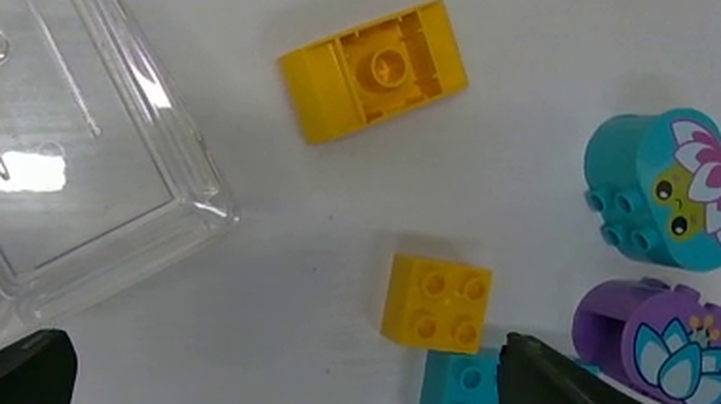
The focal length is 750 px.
Does the teal oval lego at 665,186 fall inside the left half of the frame?
no

To centre the teal oval lego at 665,186 in the frame, would a left or right pan of the camera help?
right

